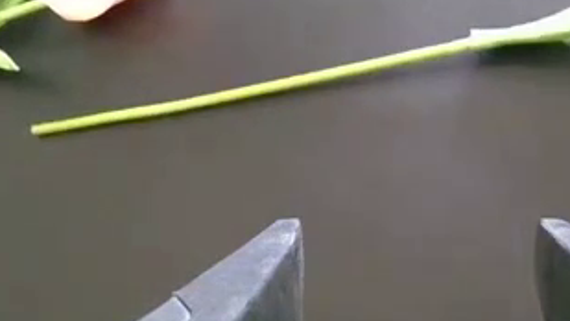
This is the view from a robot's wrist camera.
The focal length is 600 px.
distance camera the surface at <406, 288>
Roughly is fine.

Somewhere near 8 inches.

Estimate the camera's range to the surface at <277, 78>. Roughly is fine.

I'd say 10 inches.

Is the surface at <34, 296> or the surface at <353, 251> the nearer one?

The surface at <353, 251>, I think.

Who is nearer to the camera, the surface at <491, 146> or the surface at <24, 261>?

the surface at <491, 146>

